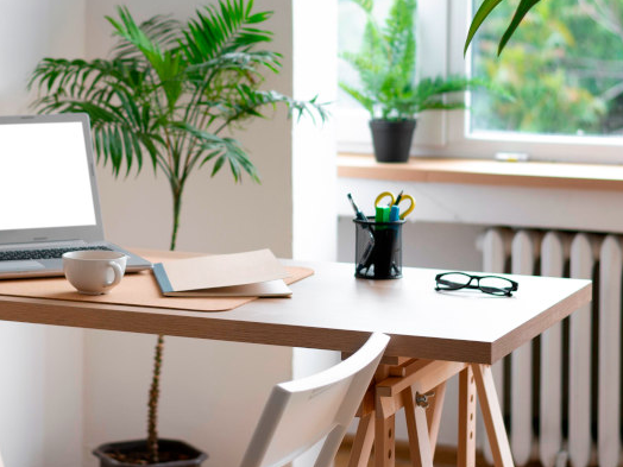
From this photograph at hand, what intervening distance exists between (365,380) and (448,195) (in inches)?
75.0

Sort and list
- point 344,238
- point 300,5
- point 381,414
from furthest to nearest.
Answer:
point 344,238 > point 300,5 > point 381,414

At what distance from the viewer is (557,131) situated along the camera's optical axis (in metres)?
4.11

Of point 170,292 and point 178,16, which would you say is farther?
point 178,16

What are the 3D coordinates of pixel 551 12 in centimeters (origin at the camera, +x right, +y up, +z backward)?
(63, 59, -404)

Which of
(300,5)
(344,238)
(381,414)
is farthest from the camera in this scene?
(344,238)

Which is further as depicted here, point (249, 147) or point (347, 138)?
point (347, 138)

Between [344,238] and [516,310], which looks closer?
[516,310]

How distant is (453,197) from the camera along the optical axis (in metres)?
3.90

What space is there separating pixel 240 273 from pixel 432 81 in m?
1.65

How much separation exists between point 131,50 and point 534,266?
1.18 meters

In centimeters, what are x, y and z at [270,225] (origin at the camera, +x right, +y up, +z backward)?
(-10, 2, -358)

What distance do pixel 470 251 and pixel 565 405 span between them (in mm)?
466

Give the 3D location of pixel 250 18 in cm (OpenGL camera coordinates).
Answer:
(-13, 47, -323)

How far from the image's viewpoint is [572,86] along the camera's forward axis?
160 inches

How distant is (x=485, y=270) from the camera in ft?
12.8

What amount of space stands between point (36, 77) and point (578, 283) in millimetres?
1430

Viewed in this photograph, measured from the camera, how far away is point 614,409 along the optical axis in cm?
380

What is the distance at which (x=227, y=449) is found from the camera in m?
3.71

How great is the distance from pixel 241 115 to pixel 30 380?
2.93 feet

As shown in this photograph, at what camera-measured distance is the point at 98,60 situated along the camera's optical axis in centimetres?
332

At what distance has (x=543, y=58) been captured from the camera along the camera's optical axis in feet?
13.4

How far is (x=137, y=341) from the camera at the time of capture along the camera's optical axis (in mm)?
3732
